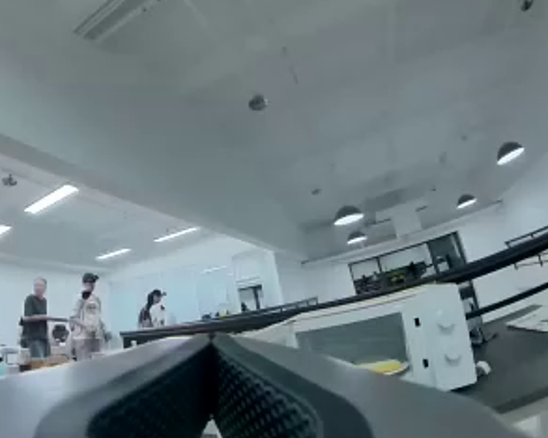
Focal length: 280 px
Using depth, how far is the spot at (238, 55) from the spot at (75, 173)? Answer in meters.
around 2.08 metres
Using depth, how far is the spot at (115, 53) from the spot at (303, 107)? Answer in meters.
around 2.50 metres
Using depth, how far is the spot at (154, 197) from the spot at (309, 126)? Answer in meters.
around 2.60 metres
